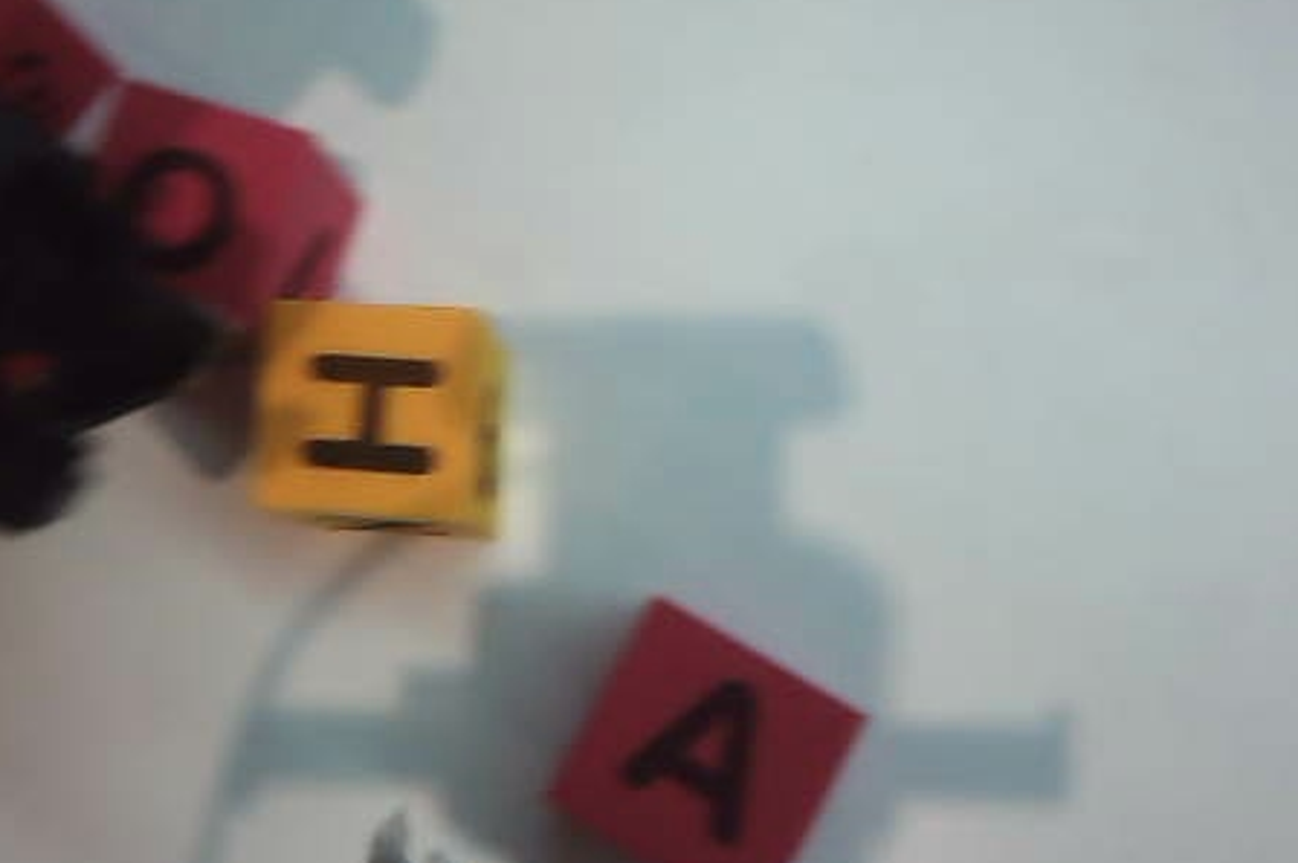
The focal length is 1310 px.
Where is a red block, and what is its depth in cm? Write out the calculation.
Location: (244, 209)
Edges: (101, 173), (343, 254)
Size in pixels = √((343 − 101)² + (254 − 173)²) = 255 px
True size ≈ 6.3 cm
Distance = focal length × true size / size in pixels = 1310 × 6.3 / 255 = 32.4 cm
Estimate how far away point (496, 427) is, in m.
0.327
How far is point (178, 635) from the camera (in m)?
0.345
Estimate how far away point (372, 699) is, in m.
0.337
